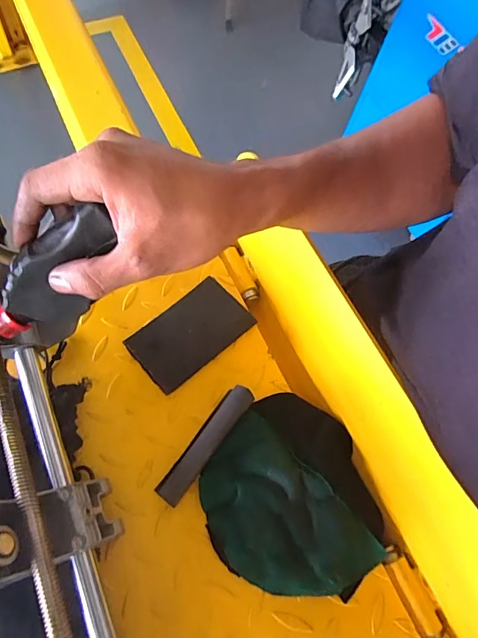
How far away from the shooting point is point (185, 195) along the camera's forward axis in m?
0.246

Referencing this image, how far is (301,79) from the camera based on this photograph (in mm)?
1945

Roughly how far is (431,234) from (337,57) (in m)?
1.816

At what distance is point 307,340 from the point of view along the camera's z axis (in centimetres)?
42.1

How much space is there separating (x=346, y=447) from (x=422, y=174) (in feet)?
0.767

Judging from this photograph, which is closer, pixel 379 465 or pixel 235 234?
pixel 235 234

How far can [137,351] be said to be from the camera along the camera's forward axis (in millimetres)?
397

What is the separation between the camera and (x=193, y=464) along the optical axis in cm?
34.4

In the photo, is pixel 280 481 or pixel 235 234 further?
pixel 280 481

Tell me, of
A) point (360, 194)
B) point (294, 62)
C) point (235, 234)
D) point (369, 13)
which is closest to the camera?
point (235, 234)

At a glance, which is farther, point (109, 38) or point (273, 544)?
point (109, 38)

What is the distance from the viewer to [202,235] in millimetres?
254

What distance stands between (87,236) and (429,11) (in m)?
1.566

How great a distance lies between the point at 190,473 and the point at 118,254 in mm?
195

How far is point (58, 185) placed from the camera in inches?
9.23

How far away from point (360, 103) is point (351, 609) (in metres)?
1.661

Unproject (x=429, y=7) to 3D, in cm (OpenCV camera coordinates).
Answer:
(55.6, -93.0, 137.6)

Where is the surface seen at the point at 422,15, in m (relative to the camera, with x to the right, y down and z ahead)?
(0.544, -0.918, 1.393)

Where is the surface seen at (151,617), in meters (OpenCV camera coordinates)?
(-0.068, 0.229, 0.310)

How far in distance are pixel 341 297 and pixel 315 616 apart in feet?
0.830

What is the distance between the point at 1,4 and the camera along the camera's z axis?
179.0 centimetres

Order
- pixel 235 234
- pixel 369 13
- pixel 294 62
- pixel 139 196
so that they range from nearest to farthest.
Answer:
pixel 139 196
pixel 235 234
pixel 369 13
pixel 294 62

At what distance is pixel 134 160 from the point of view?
0.236 m
